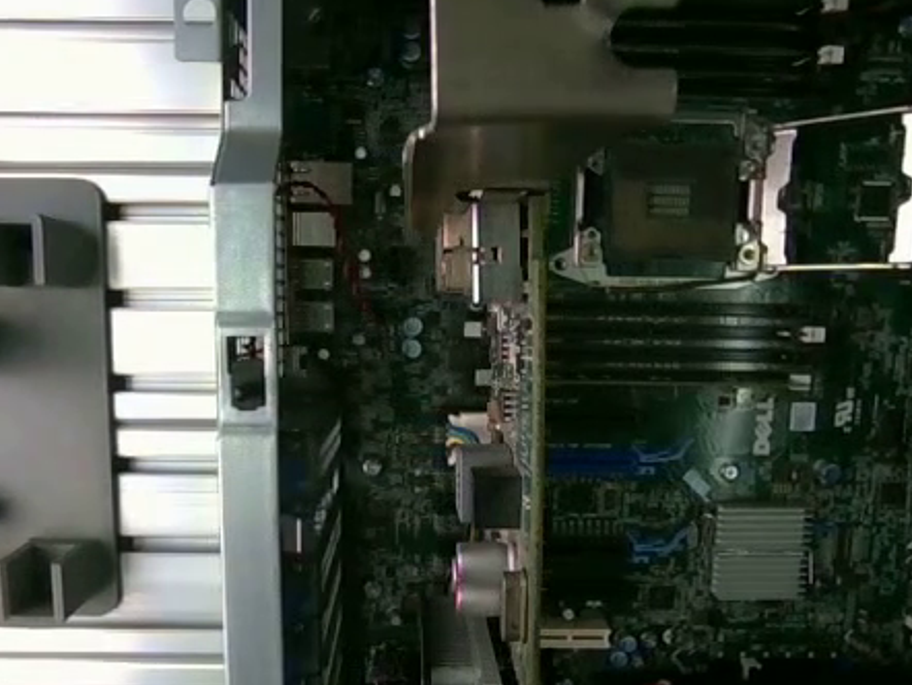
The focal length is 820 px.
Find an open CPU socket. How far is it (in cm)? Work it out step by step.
Location: (834, 192)
Edge pixels: (743, 113), (751, 278)
Apparent size = √((751 − 743)² + (278 − 113)²) = 165 px
Real size ≈ 7.1 cm
Distance from the camera = focal length × real size ÷ apparent size = 820 × 7.1 ÷ 165 = 35.3 cm
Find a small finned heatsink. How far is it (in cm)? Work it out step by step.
Location: (760, 549)
Edge pixels: (758, 506), (758, 601)
Apparent size = 601 − 506 = 95 px
Real size ≈ 4.6 cm
Distance from the camera = focal length × real size ÷ apparent size = 820 × 4.6 ÷ 95 = 39.7 cm
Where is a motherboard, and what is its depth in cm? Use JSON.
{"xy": [793, 436], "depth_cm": 37.4}
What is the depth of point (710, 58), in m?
0.34
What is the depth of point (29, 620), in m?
0.37
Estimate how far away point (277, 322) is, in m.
0.22
